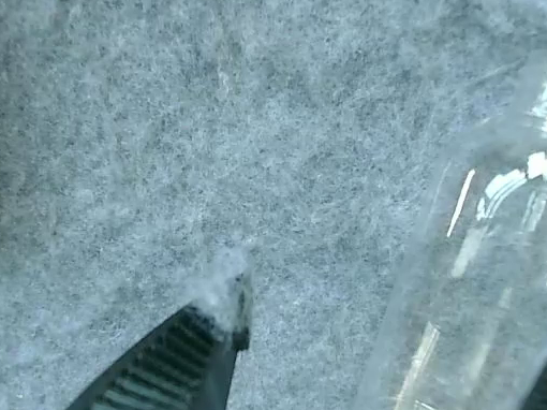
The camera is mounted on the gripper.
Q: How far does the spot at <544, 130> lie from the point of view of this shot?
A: ~13.3 cm.
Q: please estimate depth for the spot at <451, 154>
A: ~13.8 cm.
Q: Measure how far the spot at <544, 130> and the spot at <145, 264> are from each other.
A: ~12.5 cm.
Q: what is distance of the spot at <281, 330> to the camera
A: ~15.9 cm.
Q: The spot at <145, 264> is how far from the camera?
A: ~15.9 cm.
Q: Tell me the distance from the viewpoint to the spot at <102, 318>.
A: ~16.6 cm.
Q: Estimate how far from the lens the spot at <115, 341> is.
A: ~16.8 cm.
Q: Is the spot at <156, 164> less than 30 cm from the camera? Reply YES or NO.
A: YES.
